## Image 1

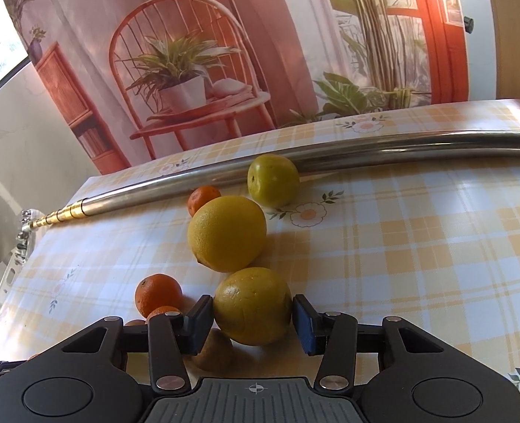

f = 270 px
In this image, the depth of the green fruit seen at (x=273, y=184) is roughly 23.0 cm.
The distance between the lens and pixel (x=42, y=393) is 3.8 cm.
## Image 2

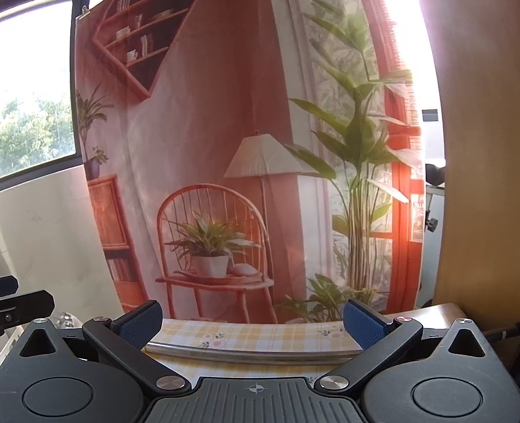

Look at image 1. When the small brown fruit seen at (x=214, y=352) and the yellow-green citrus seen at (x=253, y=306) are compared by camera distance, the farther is the small brown fruit.
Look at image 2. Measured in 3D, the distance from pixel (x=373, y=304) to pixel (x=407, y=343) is 86.6 cm.
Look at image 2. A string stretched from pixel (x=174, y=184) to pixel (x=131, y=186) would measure 18.6 cm.
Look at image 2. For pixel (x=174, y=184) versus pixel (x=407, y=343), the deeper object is pixel (x=174, y=184).
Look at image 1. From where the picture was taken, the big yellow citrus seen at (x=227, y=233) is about 18.6 cm away.
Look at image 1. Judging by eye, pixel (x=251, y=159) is 27.9 cm from the camera.
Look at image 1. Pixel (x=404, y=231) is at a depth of 18.7 cm.
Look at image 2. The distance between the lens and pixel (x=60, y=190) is 111.2 cm.
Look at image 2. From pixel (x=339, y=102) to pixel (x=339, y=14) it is 28.6 cm.
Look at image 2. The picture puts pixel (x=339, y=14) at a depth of 64.9 cm.
